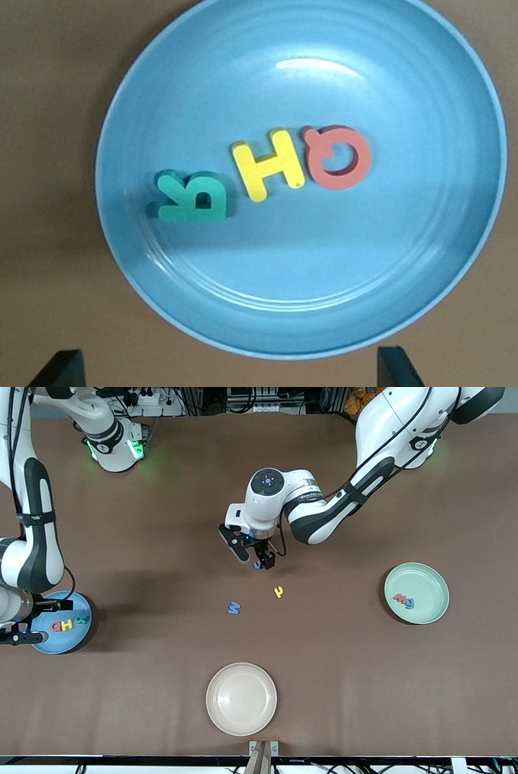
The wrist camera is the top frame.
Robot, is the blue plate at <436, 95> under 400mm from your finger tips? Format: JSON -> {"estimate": true}
